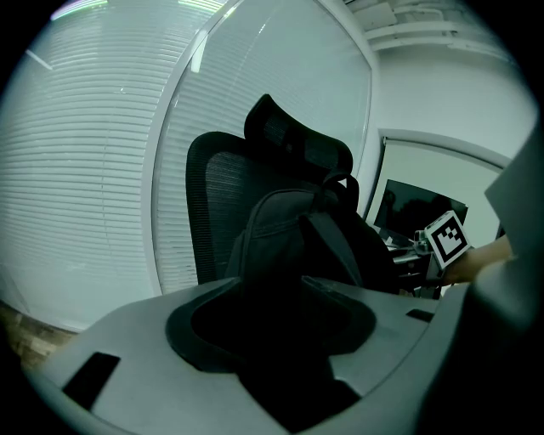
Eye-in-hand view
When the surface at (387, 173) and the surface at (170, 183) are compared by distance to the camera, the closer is the surface at (170, 183).
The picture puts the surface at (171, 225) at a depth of 34.9 centimetres.
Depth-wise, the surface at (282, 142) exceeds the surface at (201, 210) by 7.1 centimetres.
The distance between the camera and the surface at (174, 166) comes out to 30.5 centimetres.
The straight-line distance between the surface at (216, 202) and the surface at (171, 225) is 24.5 centimetres.
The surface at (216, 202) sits 24.3 centimetres from the camera.
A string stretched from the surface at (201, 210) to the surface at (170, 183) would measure 20.6 centimetres.
